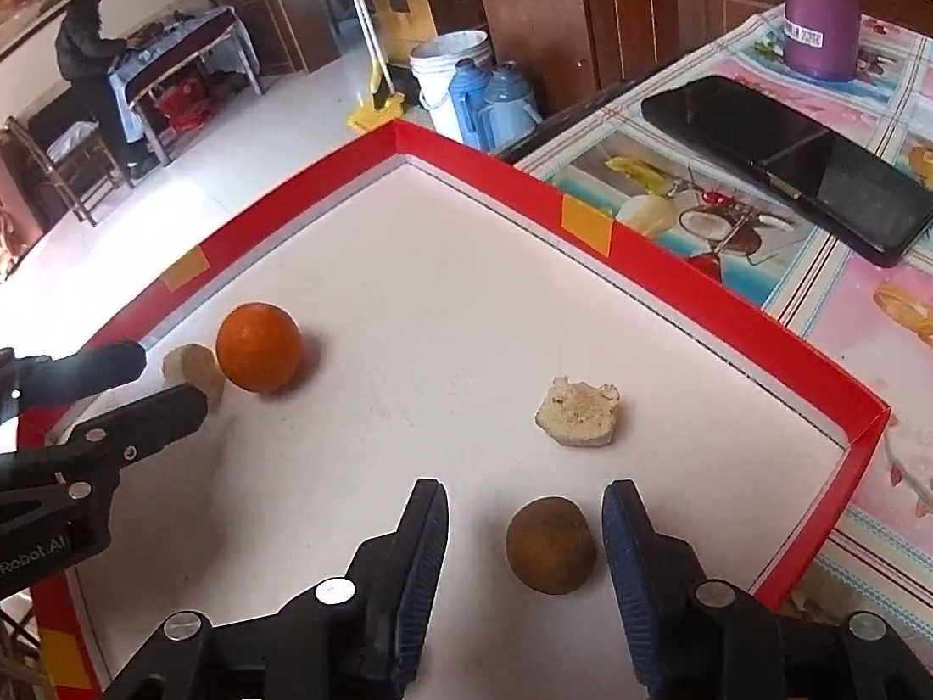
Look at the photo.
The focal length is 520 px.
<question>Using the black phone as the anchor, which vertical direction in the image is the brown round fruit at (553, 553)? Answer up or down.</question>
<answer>Down</answer>
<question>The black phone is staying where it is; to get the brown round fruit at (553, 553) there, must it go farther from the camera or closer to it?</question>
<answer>Farther</answer>
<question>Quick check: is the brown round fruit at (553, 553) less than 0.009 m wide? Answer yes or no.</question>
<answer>No</answer>
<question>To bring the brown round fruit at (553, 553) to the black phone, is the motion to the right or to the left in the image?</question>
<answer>Right</answer>
